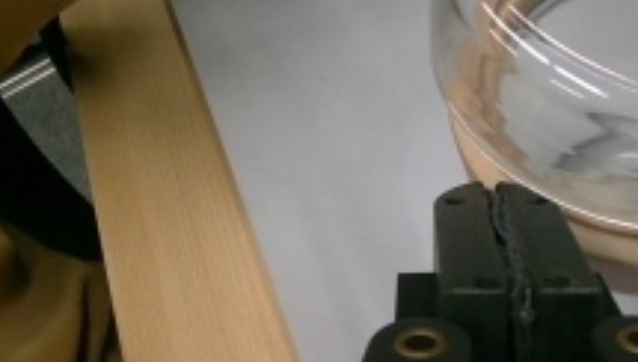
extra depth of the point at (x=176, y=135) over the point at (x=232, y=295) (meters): 0.045
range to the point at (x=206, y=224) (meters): 0.260
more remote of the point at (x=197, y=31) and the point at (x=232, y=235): point at (x=197, y=31)
